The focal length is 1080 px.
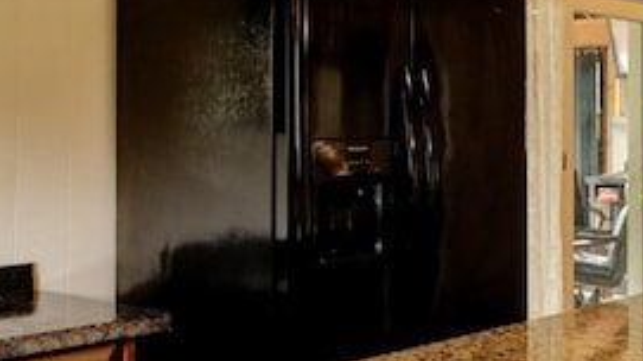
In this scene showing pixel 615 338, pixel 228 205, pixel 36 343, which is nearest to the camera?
pixel 615 338

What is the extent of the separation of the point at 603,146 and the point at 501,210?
1894 mm

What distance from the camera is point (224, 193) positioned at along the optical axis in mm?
2759

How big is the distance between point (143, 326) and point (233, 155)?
49 centimetres

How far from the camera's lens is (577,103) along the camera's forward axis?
4.68 meters

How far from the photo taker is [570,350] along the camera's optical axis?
4.69ft

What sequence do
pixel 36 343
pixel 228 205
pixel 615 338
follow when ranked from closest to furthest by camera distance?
pixel 615 338, pixel 36 343, pixel 228 205

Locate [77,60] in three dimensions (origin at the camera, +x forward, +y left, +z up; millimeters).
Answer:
(3070, 644, 317)

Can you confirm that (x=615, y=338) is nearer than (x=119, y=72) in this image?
Yes

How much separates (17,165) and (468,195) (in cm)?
119

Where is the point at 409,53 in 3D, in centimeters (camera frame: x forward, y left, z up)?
(289, -23, 34)

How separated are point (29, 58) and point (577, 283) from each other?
2782 mm

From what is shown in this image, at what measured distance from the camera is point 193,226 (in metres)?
2.85

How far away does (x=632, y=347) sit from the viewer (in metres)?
1.43

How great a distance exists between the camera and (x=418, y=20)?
9.58 feet

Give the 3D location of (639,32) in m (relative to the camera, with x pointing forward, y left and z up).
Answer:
(4.99, -1.49, 0.70)

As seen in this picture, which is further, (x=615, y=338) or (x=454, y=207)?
(x=454, y=207)

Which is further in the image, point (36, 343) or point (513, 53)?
point (513, 53)

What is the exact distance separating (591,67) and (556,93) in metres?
0.65

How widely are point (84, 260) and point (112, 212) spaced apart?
0.15 meters

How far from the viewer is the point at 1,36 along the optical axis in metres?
2.92

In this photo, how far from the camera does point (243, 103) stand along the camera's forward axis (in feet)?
8.90

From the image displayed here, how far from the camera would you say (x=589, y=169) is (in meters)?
4.75
